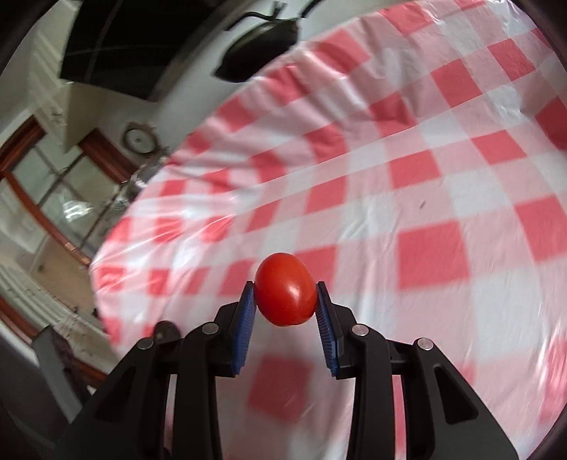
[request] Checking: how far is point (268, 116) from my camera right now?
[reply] 30.3 centimetres.
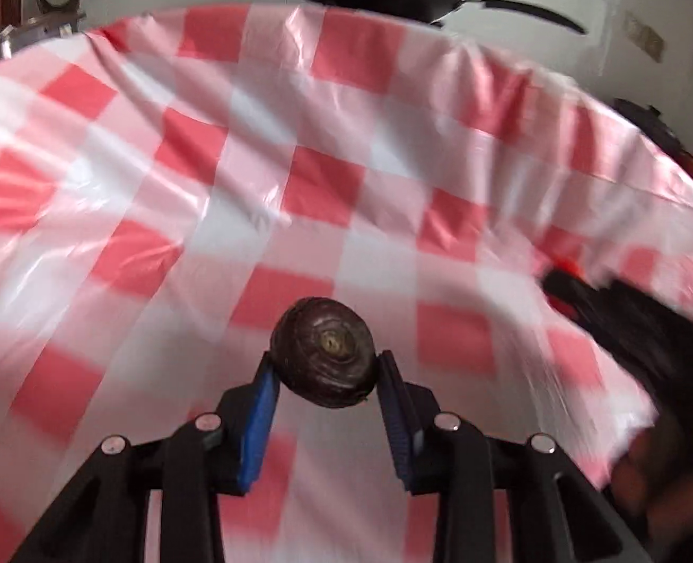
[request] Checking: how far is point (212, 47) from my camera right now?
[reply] 18.2 centimetres.
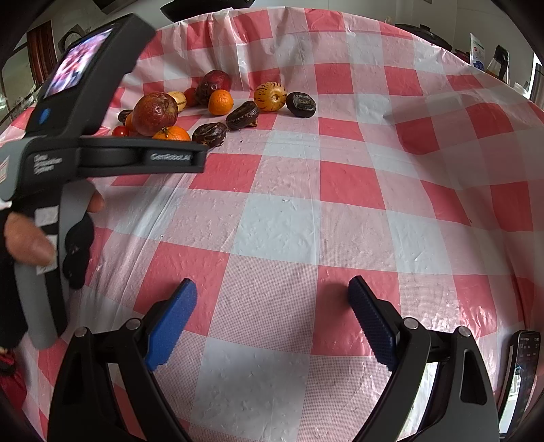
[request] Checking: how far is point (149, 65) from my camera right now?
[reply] 26.4 centimetres.
